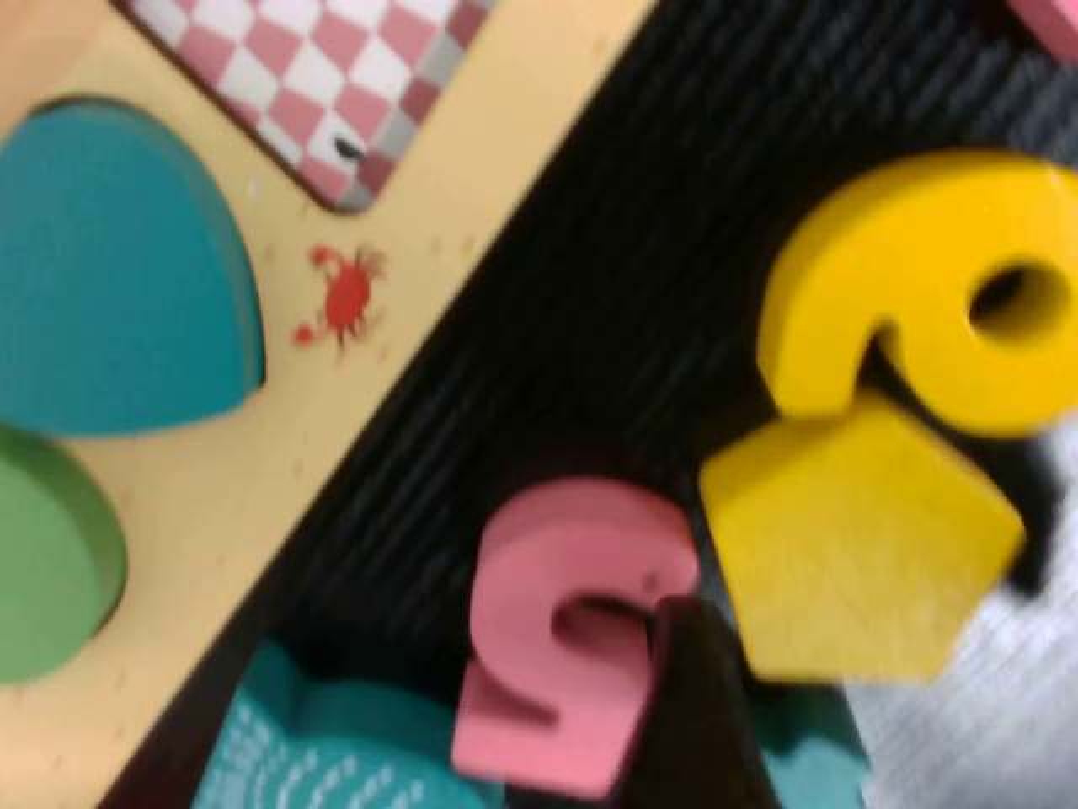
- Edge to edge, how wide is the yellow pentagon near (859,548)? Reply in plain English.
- The yellow pentagon near (859,548) is roughly 0.032m across.
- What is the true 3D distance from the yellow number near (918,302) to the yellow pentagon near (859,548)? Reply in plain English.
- distance from the yellow number near (918,302) to the yellow pentagon near (859,548) is roughly 0.029m
